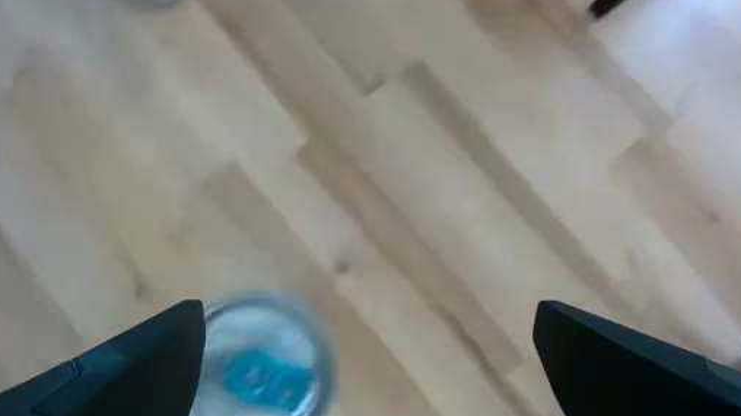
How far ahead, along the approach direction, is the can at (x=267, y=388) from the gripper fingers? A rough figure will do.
The gripper's remaining advance to be level with the can at (x=267, y=388) is 133 millimeters.

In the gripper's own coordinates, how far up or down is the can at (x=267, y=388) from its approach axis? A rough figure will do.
To line the gripper up with the can at (x=267, y=388) in its own frame, it must move 119 millimeters down.

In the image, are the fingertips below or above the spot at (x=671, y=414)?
In the image, the fingertips are above the spot at (x=671, y=414).

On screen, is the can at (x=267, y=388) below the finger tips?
Yes.

